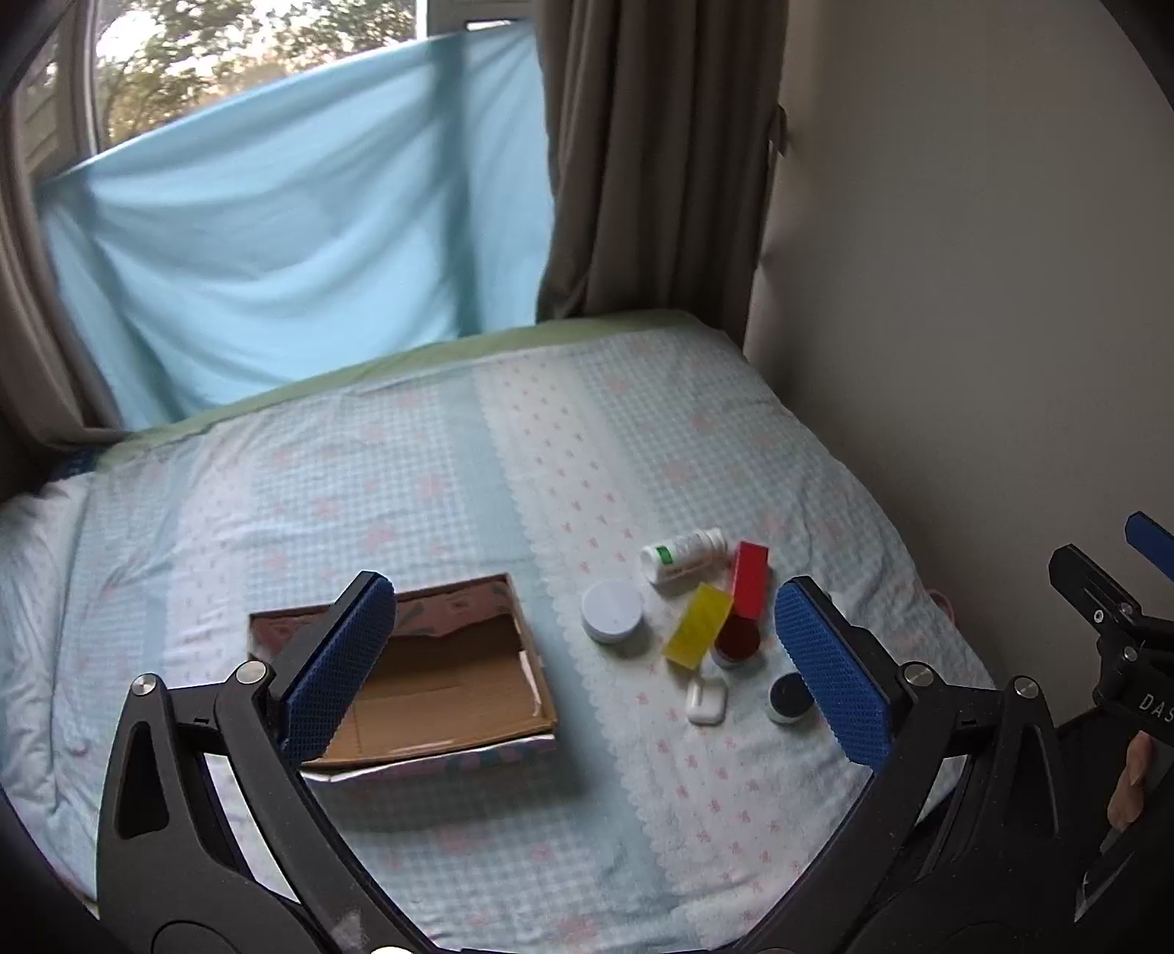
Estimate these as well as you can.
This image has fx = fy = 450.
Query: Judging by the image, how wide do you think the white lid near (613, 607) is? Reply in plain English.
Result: It's about 6.8 cm across.
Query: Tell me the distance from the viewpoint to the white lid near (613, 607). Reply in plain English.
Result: Depth: 48.6 cm.
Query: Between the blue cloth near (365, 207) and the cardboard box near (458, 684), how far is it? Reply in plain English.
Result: It comes to 90.0 cm.
